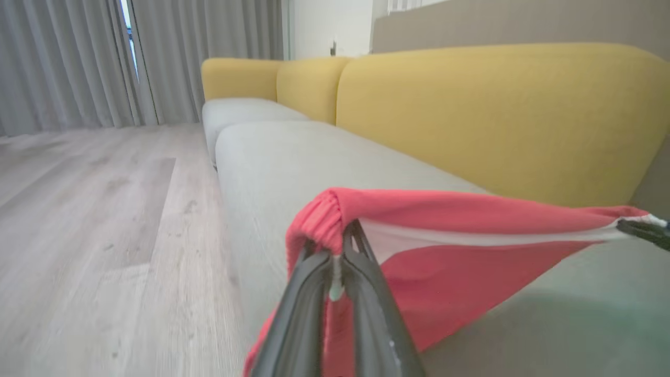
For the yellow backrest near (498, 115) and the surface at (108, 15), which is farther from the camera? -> surface at (108, 15)
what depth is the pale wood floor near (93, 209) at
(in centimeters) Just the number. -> 110
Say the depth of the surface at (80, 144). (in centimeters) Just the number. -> 199
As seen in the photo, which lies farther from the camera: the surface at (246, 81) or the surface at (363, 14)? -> surface at (246, 81)
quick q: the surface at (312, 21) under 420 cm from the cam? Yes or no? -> yes
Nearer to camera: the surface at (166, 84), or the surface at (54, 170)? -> surface at (54, 170)
